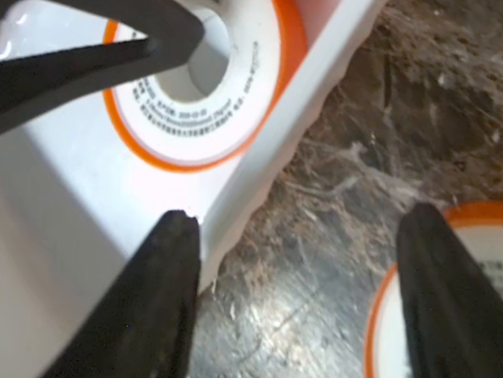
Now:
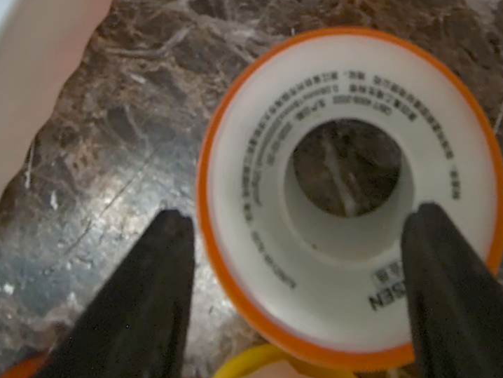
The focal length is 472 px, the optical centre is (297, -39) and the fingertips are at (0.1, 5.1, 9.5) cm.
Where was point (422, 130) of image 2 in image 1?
out of view
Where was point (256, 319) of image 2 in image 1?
out of view
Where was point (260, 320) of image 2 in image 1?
out of view
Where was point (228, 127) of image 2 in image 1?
[394, 293]
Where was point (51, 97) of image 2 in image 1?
[246, 222]
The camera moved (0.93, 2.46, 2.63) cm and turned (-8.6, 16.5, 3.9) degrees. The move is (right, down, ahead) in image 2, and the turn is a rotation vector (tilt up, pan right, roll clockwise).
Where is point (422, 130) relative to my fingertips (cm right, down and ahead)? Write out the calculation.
In image 1: out of view, so can't triangulate
Estimated depth ≈ 11.1 cm
Right of the camera ≈ 2.9 cm
Down from the camera ≈ 3.7 cm
Offset = (right, down, depth) − fingertips = (2.9, 3.7, 11.1) − (0.1, 5.1, 9.5) = (2.8, -1.4, 1.6) cm
Between the fingers? no
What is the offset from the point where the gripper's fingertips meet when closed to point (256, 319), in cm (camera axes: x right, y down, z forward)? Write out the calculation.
In image 1: out of view, so can't triangulate
Estimated depth ≈ 11.0 cm
Right of the camera ≈ -1.0 cm
Down from the camera ≈ 7.8 cm
Offset = (right, down, depth) − fingertips = (-1.0, 7.8, 11.0) − (0.1, 5.1, 9.5) = (-1.1, 2.7, 1.5) cm
Between the fingers? no
